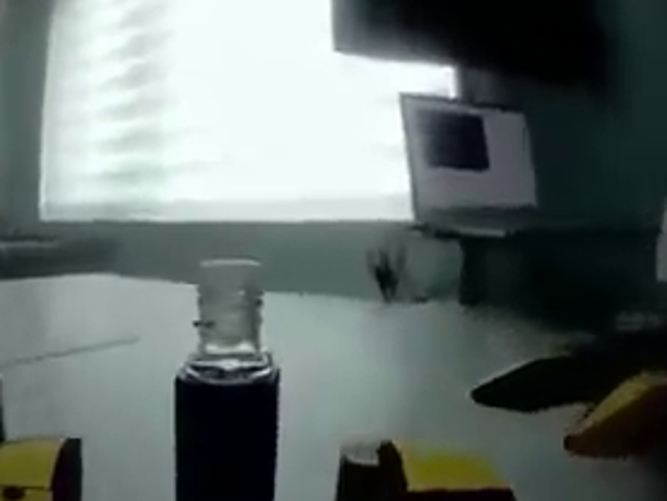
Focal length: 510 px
The dark cosmetic bottle @ (227,444) is at a depth of 13.6cm.
Looking at pixel (412,355) and the small monitor @ (470,157), the one further back is the small monitor @ (470,157).
From the viewpoint of this photo, pixel (429,398) is 39.7cm away.
Of pixel (309,403) and pixel (133,258), the lower depth value goes to pixel (309,403).
The camera is separated from pixel (280,242) by 144.6cm.
The estimated depth of pixel (323,292) from the camera is 139.0cm.
Looking through the camera, pixel (169,275) is about 163.8cm away.
